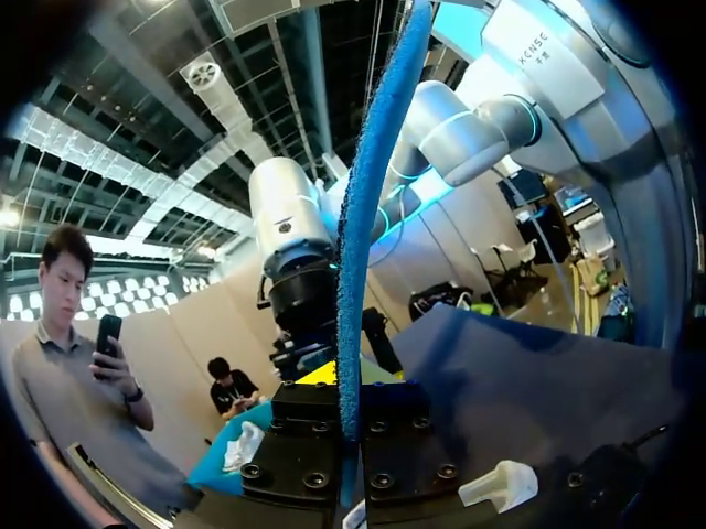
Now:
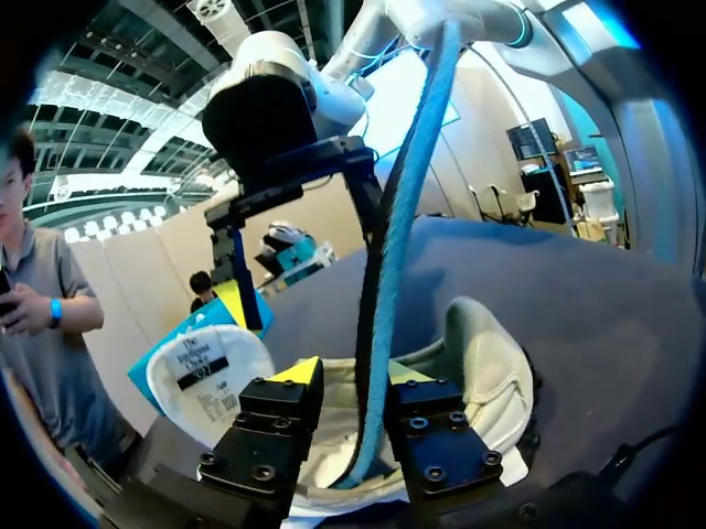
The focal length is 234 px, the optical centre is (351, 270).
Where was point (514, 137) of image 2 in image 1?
[505, 187]
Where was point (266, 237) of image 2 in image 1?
hidden
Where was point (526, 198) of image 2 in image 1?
[526, 250]
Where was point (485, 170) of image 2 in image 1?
[483, 229]
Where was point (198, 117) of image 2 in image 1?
[196, 189]
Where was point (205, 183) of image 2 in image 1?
[207, 254]
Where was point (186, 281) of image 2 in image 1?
[204, 366]
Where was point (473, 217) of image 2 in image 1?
[479, 280]
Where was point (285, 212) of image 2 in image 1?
hidden
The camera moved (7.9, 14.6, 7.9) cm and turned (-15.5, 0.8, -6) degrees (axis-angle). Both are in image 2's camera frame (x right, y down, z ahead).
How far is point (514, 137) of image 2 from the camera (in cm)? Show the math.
Match in image 1: (505, 187)
Lens distortion: too large to triangulate
Depth by eye ~ 168.0 cm
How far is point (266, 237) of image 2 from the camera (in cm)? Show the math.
Match in image 1: hidden, so can't triangulate
Depth by eye ~ 179.9 cm
